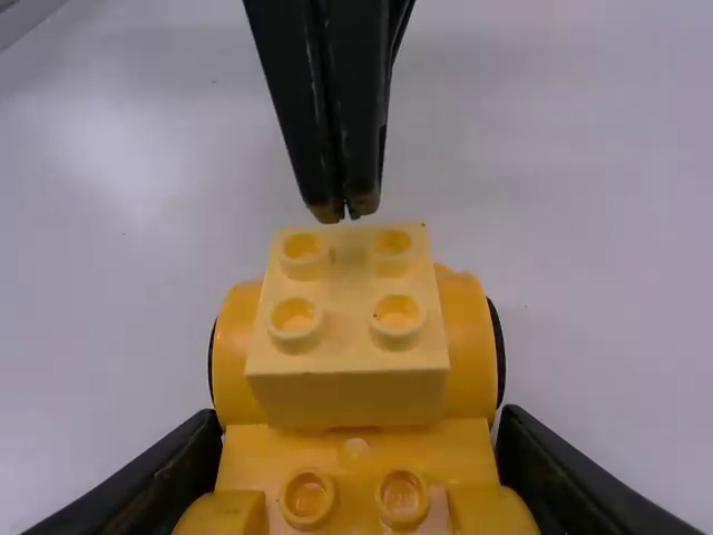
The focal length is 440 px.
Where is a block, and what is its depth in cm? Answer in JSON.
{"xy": [348, 350], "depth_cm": 7.1}
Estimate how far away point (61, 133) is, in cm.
21.0
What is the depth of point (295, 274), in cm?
8.0
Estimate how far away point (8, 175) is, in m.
0.19
